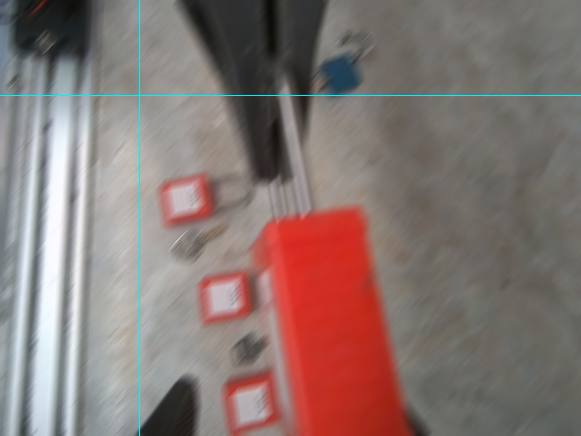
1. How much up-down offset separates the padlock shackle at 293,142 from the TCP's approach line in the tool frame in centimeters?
up 6.4 centimetres
